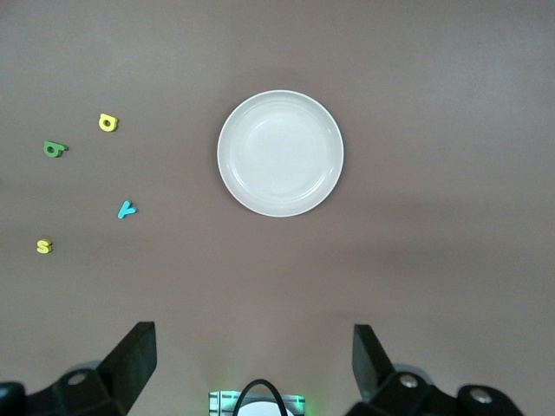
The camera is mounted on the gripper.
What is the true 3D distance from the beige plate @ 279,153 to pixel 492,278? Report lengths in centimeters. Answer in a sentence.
The beige plate @ 279,153 and pixel 492,278 are 44 centimeters apart.

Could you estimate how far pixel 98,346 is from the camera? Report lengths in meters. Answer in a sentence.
Pixel 98,346 lies at roughly 0.65 meters from the camera.

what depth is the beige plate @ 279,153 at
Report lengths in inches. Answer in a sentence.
The estimated depth of the beige plate @ 279,153 from the camera is 21 inches.

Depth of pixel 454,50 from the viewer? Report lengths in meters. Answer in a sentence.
From the viewpoint of this photo, pixel 454,50 is 0.51 meters away.

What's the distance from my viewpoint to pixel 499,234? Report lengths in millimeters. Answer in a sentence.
The camera sees pixel 499,234 at a depth of 580 millimeters.

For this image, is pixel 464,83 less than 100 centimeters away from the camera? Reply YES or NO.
YES

